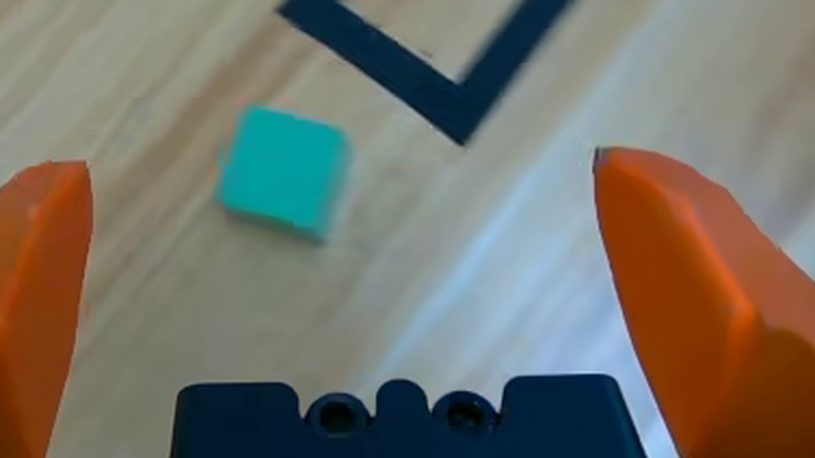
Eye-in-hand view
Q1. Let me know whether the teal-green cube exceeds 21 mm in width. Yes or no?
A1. Yes.

